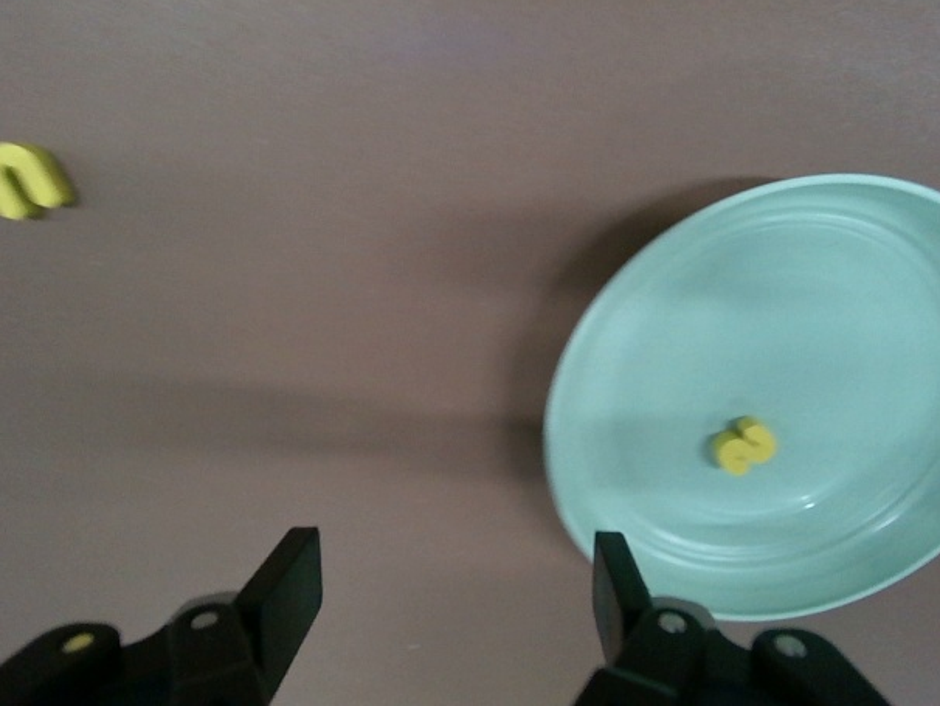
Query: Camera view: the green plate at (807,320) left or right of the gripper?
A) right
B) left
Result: A
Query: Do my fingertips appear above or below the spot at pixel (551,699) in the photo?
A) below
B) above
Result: B
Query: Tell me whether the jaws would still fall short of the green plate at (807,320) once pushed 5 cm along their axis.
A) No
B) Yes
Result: B
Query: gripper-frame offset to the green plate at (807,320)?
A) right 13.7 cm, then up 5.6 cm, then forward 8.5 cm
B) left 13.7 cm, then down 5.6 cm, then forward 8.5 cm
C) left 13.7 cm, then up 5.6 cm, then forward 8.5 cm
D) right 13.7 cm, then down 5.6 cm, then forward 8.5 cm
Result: A
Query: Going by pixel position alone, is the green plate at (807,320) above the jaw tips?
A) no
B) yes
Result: B
